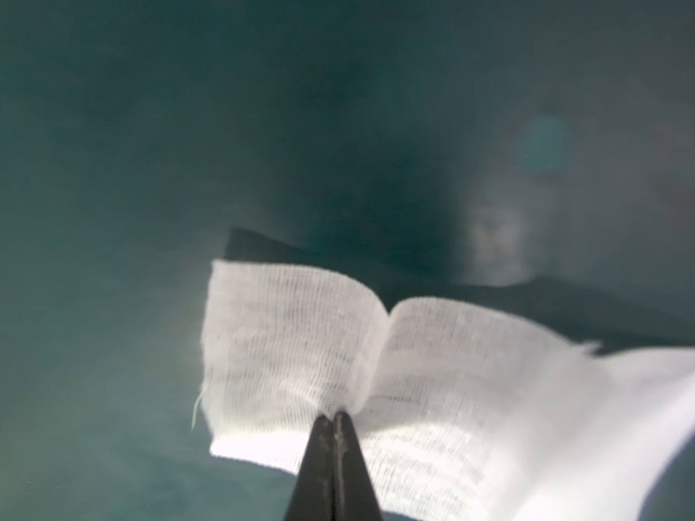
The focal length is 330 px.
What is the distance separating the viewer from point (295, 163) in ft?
0.224

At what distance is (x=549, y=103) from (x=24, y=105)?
10.6 cm

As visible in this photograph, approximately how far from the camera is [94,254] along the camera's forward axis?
0.261 ft

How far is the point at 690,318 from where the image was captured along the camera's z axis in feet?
0.266

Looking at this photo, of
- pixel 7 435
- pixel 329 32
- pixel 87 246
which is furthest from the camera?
pixel 7 435

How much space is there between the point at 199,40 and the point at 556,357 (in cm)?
10.6

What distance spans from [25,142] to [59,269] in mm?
30

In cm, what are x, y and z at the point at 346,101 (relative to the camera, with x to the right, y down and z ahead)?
(0.0, -2.9, 6.3)

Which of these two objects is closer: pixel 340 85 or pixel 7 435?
pixel 340 85

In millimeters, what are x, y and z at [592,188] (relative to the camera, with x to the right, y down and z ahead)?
(49, -14, 69)

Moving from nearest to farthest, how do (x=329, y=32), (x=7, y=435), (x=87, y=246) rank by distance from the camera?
(x=329, y=32) < (x=87, y=246) < (x=7, y=435)

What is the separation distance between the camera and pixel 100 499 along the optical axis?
12.7 centimetres

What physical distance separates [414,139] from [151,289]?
0.240 feet

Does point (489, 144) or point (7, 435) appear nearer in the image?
point (489, 144)

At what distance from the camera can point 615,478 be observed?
106 millimetres

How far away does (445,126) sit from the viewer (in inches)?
2.54

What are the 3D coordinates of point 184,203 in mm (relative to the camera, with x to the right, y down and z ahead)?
(-38, -12, 73)

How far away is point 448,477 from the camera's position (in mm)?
105

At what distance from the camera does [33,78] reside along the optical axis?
0.062 meters

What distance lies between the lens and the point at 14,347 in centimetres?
9.4

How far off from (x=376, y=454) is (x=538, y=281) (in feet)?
0.210

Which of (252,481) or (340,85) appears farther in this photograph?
(252,481)

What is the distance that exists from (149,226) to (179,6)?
0.044m
